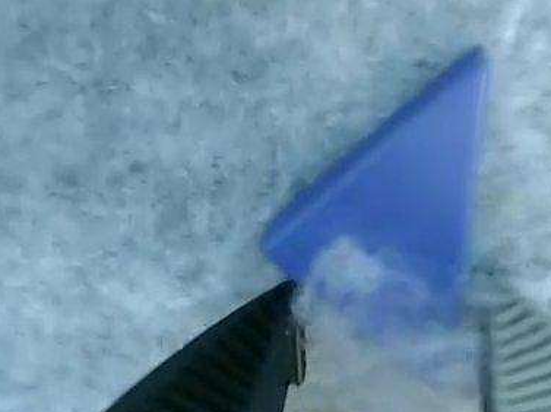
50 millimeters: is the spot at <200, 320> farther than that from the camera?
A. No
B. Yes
B. Yes
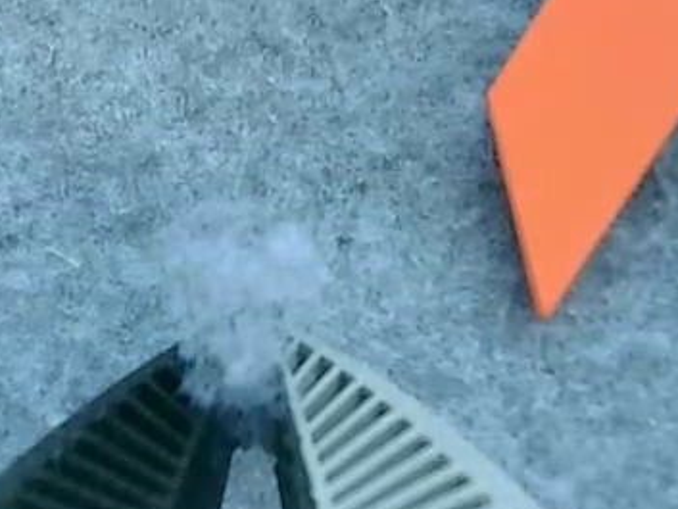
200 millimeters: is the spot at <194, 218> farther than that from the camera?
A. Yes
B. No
B. No
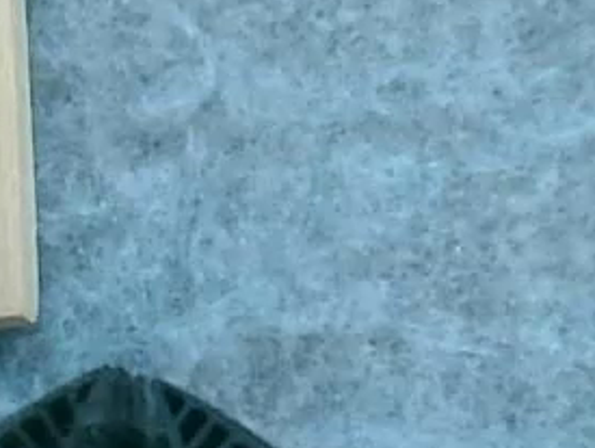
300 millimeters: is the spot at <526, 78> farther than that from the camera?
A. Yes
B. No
B. No
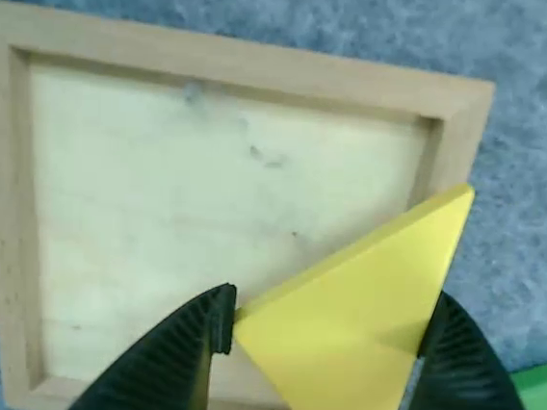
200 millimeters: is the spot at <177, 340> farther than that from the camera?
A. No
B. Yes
A. No
